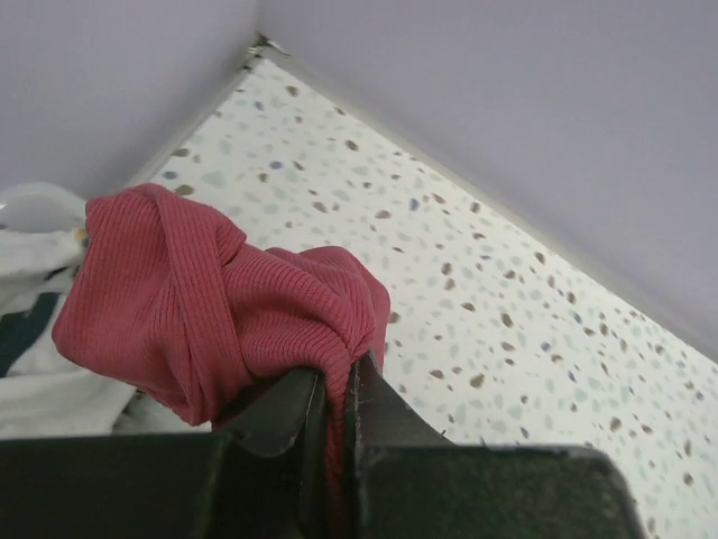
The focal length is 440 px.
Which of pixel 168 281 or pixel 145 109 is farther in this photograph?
pixel 145 109

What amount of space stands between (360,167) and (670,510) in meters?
0.647

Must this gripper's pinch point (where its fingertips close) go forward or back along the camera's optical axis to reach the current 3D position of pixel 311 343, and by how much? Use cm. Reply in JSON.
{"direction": "back", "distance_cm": 4.0}

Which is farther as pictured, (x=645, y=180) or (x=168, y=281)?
(x=645, y=180)

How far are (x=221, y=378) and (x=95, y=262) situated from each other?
0.152 ft

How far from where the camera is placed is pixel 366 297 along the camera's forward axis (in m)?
0.123

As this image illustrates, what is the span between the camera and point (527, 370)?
0.603m

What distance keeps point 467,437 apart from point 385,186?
352 mm

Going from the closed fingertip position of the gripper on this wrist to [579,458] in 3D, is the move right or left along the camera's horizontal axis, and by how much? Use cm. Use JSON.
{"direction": "right", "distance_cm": 2.4}

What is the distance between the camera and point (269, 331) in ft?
0.374

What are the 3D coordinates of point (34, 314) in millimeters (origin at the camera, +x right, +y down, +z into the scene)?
(-261, 33, 339)

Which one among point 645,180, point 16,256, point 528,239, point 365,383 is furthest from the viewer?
point 528,239

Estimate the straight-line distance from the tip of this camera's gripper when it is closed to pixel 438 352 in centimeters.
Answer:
44.0

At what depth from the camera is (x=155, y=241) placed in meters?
0.120

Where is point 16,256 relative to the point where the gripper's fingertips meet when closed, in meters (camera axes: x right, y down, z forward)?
(-0.265, -0.037, 0.189)

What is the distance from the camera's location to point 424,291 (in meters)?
0.591

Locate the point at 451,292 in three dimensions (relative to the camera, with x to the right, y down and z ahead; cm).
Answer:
(11.8, 2.7, 60.4)

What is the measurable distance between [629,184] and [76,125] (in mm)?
641

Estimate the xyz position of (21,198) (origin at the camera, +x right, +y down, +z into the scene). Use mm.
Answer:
(-296, -64, 371)

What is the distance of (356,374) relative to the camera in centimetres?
10.6

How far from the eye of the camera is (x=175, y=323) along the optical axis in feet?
0.369

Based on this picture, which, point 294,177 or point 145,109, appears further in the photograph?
point 294,177

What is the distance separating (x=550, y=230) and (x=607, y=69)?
0.271m

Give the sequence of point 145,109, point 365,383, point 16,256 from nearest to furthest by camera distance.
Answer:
point 365,383, point 16,256, point 145,109

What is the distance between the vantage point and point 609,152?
545 mm

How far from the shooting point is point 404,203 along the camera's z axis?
62.6cm

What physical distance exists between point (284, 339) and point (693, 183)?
0.604 meters
